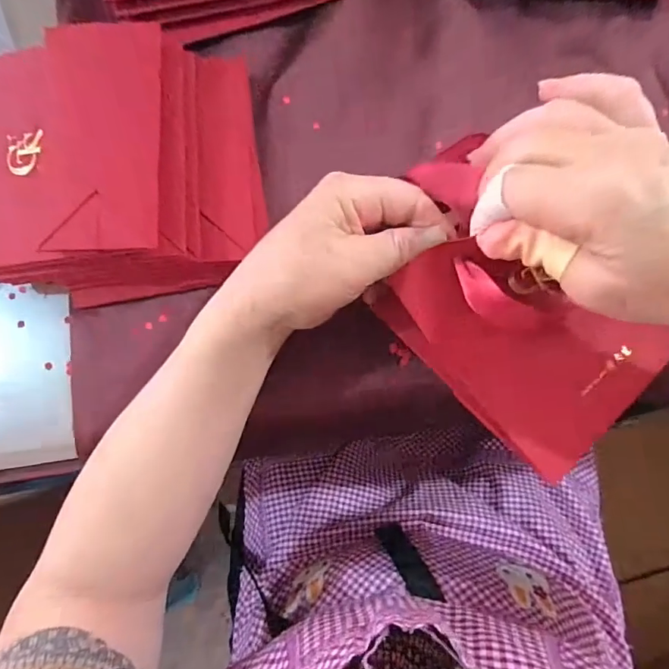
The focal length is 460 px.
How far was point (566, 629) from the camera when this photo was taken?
34.1 cm

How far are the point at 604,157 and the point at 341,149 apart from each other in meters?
0.186

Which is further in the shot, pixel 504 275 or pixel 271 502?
pixel 271 502

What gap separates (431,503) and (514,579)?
0.112 meters

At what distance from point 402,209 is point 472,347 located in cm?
8.0

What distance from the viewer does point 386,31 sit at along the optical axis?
1.129ft

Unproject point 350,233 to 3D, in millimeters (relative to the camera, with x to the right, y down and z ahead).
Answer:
(9, -49, 239)

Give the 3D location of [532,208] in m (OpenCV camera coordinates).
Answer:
(0.082, -0.051, 0.196)

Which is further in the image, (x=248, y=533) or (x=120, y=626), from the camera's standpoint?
(x=248, y=533)

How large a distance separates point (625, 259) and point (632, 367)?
4.22 inches

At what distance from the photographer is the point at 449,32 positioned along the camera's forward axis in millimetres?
341

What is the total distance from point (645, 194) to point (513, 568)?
332 millimetres

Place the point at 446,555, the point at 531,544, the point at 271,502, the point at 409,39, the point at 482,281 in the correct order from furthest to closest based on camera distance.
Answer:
1. the point at 271,502
2. the point at 531,544
3. the point at 446,555
4. the point at 409,39
5. the point at 482,281

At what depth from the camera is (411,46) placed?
34.2cm

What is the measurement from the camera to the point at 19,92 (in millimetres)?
299

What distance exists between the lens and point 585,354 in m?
0.253

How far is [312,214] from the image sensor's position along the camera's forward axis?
0.233 metres

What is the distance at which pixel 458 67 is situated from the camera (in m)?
0.337

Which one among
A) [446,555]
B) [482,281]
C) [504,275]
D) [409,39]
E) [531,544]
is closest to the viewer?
[482,281]

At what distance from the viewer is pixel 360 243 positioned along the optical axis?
23.2cm

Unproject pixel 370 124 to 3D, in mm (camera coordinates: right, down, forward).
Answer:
(26, -143, 334)

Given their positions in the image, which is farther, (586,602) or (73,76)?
(586,602)

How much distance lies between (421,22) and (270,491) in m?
0.430
